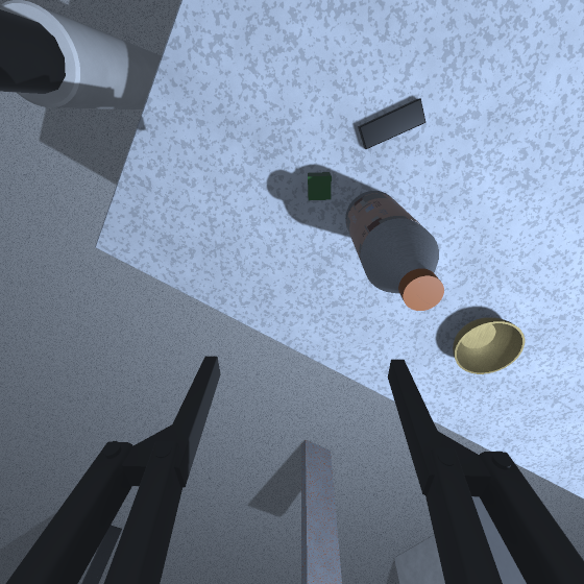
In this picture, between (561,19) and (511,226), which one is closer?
(561,19)

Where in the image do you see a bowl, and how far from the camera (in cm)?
(487, 345), 50.9 cm

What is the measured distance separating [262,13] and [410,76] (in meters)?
0.165

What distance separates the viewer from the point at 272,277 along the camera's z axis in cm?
46.6

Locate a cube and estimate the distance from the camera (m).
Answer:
(319,186), 0.376 m

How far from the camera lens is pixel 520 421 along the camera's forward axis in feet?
1.959

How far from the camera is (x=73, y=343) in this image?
1.427m

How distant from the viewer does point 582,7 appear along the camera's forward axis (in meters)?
0.315

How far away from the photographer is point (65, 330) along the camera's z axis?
4.566 ft

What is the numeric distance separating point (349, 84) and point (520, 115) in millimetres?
195

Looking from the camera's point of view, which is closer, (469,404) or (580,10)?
(580,10)

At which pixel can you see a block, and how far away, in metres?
[392, 123], 0.355 metres

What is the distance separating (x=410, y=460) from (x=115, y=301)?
168.5cm

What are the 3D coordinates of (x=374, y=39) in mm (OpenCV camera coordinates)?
(85, -259, 331)

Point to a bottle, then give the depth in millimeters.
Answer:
[394,249], 269 millimeters

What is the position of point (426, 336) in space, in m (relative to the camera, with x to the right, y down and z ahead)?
(0.211, 0.070, 0.509)

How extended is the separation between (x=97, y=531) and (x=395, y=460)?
1.988 m

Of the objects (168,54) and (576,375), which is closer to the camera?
(168,54)

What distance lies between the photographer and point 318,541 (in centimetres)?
131.8

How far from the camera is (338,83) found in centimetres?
35.0

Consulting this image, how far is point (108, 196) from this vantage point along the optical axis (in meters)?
1.110
